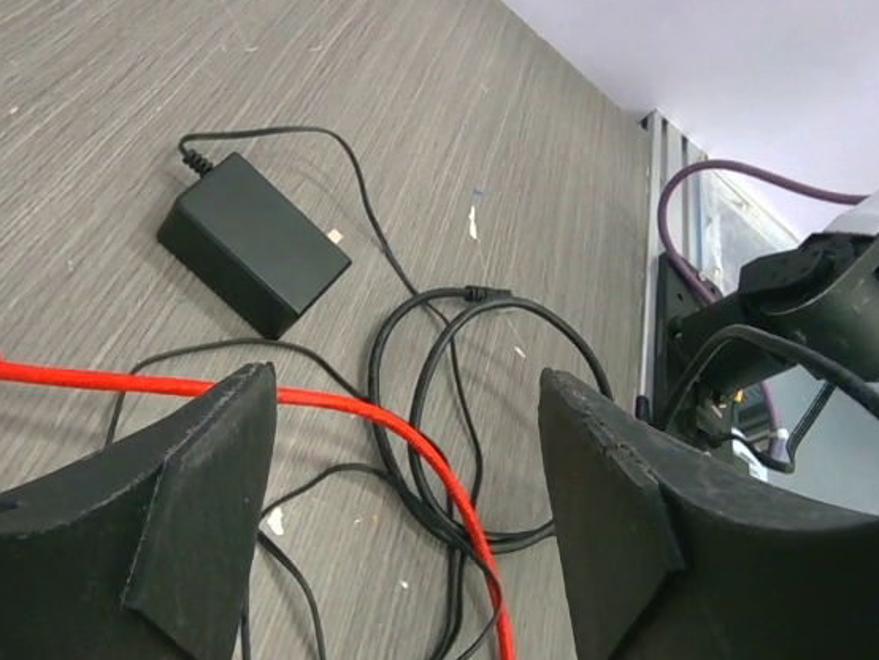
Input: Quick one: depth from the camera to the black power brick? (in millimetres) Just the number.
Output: 288
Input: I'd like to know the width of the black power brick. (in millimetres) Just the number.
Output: 70
